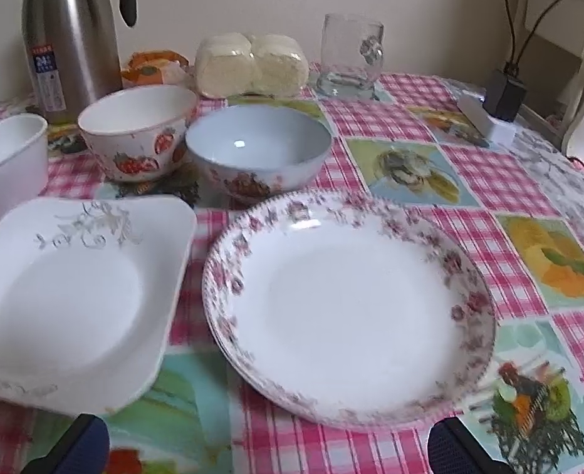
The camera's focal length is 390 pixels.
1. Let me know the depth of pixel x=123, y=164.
roughly 303 mm
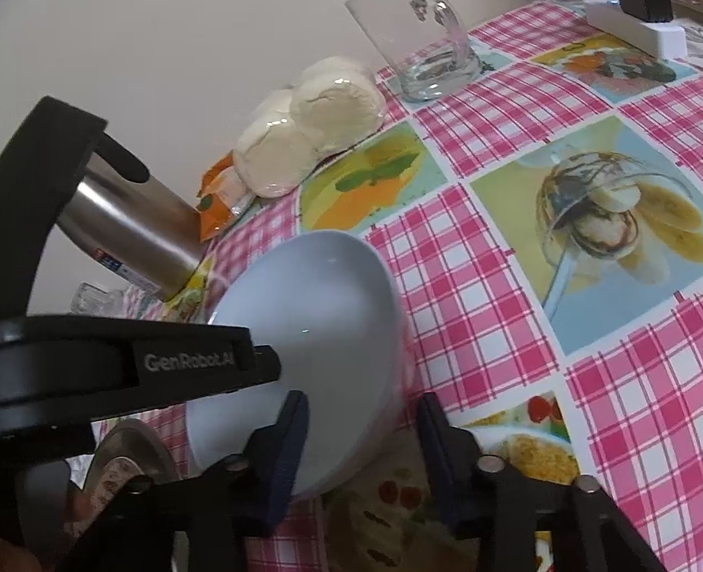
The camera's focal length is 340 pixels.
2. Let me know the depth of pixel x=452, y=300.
roughly 152 mm
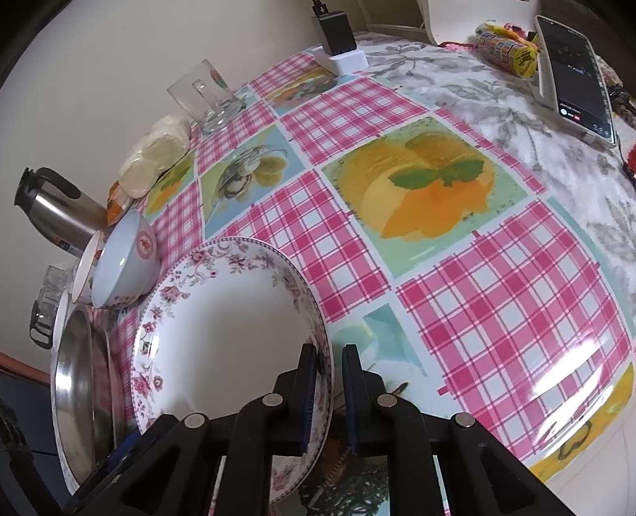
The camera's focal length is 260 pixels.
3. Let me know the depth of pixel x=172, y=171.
roughly 349 mm
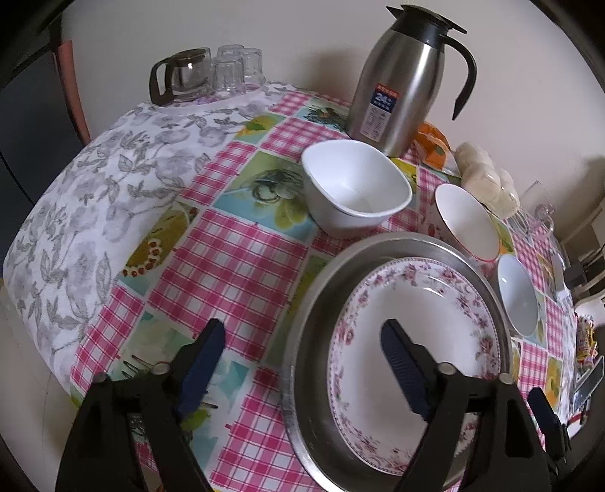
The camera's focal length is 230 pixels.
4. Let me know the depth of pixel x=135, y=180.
roughly 248 mm
